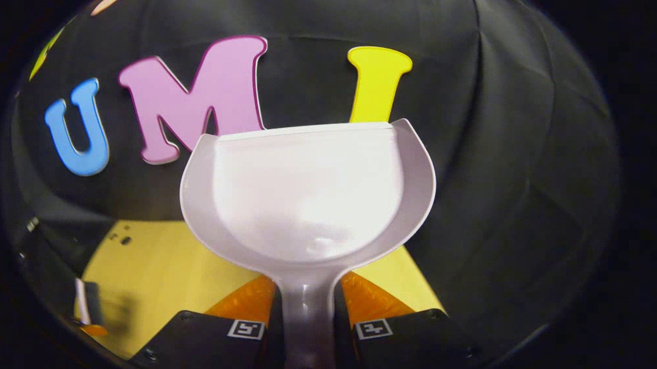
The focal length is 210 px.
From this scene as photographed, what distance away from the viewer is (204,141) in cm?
16.8

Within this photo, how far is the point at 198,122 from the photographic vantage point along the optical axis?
28.5cm

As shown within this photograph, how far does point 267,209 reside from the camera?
6.57 inches

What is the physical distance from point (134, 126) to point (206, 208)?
29.7cm

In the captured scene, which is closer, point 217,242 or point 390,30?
point 217,242

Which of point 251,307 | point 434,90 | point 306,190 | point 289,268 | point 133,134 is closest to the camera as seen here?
point 251,307

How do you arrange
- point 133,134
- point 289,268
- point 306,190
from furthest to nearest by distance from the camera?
1. point 133,134
2. point 306,190
3. point 289,268

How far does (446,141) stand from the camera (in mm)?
442

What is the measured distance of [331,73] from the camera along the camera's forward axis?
0.963 feet

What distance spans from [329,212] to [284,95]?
9.30 inches

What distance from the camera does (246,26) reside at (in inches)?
7.97

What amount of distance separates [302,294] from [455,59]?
508mm

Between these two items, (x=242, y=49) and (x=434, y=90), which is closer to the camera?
(x=242, y=49)

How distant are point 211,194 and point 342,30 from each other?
325mm

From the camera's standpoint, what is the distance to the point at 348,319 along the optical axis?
0.078 meters

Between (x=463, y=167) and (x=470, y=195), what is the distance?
0.297 feet

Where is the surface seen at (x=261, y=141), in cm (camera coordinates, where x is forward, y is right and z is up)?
(18.2, -6.2, 4.5)

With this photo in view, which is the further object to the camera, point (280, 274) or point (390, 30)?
point (390, 30)

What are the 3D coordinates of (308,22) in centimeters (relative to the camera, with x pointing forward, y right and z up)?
(22.2, -2.0, 27.6)

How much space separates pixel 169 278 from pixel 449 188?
765 mm

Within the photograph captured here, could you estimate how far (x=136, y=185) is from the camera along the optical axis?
0.317 metres

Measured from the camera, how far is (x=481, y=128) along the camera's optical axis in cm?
38.6

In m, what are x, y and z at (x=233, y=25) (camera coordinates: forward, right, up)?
(0.194, -0.131, 0.265)
